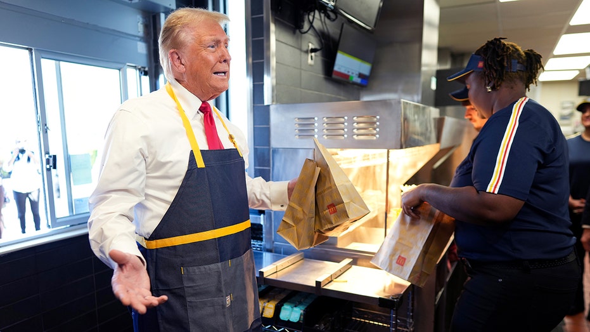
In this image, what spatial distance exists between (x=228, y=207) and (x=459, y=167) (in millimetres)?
991

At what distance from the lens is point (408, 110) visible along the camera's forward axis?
2039mm

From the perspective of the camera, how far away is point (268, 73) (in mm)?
2357

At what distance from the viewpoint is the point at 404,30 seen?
3.84 metres

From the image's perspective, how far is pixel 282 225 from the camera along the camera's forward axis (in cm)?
173

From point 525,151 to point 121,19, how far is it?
2.65 metres

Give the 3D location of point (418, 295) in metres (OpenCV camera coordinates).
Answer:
(0.67, 0.70, 2.14)

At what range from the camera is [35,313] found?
7.66 ft

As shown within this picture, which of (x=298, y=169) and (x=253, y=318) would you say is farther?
(x=298, y=169)

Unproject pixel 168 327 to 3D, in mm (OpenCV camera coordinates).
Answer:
(-432, 549, 1356)

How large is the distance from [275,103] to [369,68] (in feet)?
6.00

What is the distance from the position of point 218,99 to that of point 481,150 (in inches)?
88.1

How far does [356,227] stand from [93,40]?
2092 millimetres

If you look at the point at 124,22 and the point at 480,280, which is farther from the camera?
the point at 124,22

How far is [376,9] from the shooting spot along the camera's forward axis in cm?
317

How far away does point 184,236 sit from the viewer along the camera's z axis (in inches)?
52.7

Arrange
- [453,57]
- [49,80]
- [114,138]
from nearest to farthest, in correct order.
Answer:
[114,138] < [49,80] < [453,57]

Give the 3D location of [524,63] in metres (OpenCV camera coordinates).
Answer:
(0.93, -0.41, 1.62)

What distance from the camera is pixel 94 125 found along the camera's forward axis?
2.88 m

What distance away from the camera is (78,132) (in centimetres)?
276

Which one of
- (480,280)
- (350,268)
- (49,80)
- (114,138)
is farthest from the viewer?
(49,80)

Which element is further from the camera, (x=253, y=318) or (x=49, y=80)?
(x=49, y=80)

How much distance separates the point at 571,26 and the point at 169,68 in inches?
220
